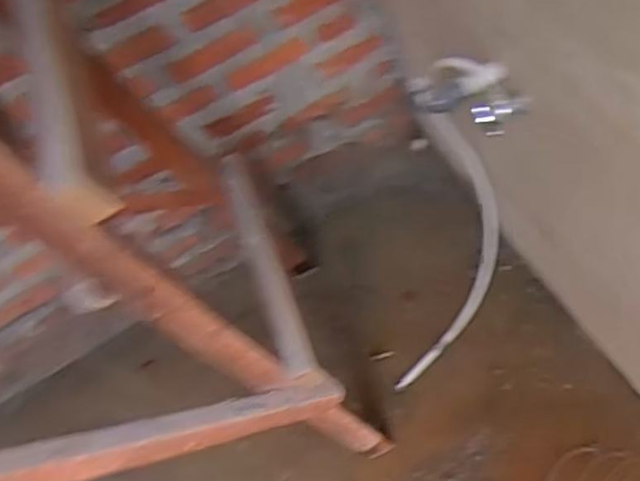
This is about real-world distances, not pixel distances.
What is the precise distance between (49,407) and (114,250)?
0.892 metres

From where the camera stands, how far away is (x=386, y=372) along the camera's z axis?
1.479 m

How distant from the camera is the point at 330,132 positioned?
1.697m

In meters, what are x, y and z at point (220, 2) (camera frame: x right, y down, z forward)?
(-0.171, -0.459, 1.406)

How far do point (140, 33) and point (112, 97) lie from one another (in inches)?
7.87

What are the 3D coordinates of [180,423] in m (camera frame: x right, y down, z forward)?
(-0.193, 0.279, 1.046)

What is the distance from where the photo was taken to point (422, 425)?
1.370 m

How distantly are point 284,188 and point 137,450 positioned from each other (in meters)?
0.848

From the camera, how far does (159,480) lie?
146.2 centimetres

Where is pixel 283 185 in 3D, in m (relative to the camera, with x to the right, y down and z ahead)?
(-0.068, -0.129, 1.705)

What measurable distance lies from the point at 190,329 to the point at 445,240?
97.5 centimetres

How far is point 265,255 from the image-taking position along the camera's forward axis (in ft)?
3.994

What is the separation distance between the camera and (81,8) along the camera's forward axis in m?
1.255

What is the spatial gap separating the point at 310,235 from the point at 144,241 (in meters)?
0.388

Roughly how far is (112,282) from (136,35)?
64.6cm

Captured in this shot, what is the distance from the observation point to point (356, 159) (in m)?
1.747

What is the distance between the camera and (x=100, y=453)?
0.969 metres

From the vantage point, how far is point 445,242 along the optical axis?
174.4cm
